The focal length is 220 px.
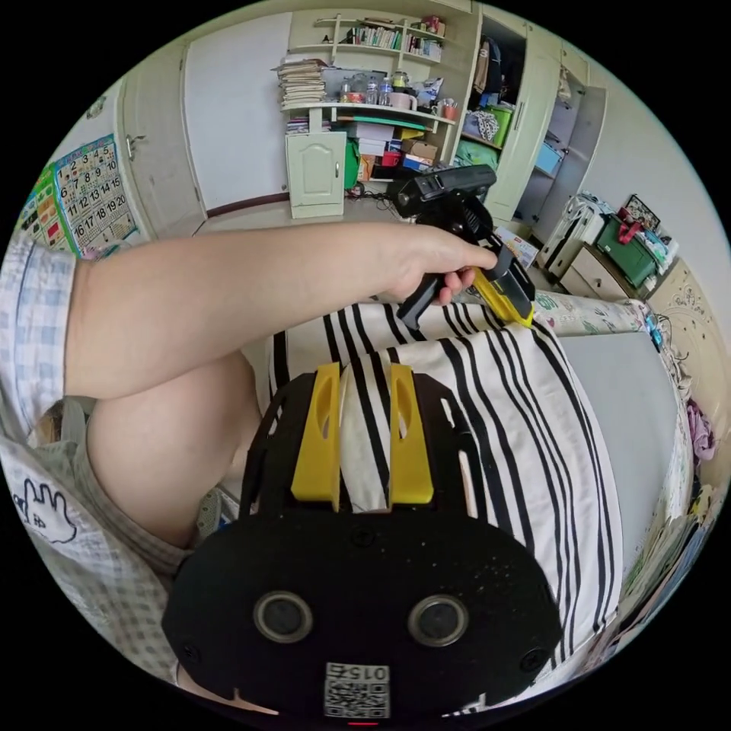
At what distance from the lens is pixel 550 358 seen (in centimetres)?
24.0

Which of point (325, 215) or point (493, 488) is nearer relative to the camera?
point (493, 488)

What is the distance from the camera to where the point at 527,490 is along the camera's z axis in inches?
5.92

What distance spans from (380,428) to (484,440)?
0.321 ft

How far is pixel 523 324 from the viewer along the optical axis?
256 millimetres

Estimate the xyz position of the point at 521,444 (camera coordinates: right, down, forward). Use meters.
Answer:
(0.156, 0.074, 0.173)

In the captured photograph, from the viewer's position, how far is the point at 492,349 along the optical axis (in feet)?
0.76

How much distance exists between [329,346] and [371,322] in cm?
6.1

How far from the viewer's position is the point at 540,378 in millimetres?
223

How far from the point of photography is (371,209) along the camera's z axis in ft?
5.93

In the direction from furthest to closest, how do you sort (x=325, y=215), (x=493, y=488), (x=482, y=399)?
(x=325, y=215), (x=482, y=399), (x=493, y=488)

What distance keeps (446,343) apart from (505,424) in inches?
4.20

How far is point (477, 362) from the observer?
219mm

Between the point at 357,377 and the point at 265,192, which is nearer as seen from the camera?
the point at 357,377

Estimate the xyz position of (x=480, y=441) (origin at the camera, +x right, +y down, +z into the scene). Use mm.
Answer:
(105, 65, 173)

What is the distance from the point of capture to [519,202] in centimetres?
176.1

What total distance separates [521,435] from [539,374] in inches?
4.09

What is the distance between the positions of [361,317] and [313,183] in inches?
74.41

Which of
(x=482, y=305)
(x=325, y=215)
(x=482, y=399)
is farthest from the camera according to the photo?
(x=325, y=215)

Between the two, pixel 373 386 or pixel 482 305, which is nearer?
pixel 373 386

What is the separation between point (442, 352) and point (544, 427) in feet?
0.49

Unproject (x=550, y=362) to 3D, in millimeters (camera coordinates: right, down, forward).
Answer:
(264, -10, 238)

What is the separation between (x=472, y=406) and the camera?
193 mm
